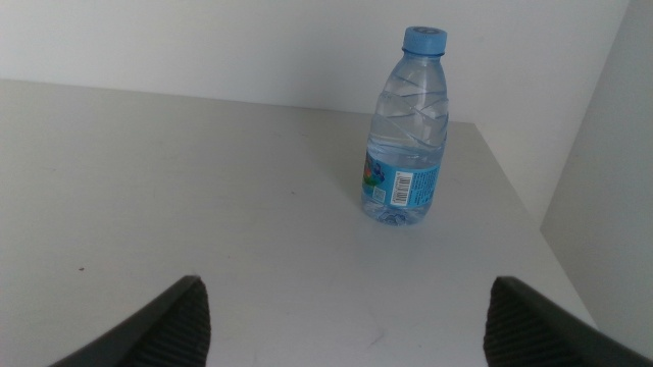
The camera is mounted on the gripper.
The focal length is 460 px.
Q: In this picture, how far from the camera is the blue cap? Give it in inches. Just the number.
A: 13.6
Q: What is the longest dimension of the blue cap? Give it in inches. Just the number.
A: 1.2
Q: Planning a pinch grasp on the blue cap: how wide is it? Give it in inches. Just the number.
A: 0.8
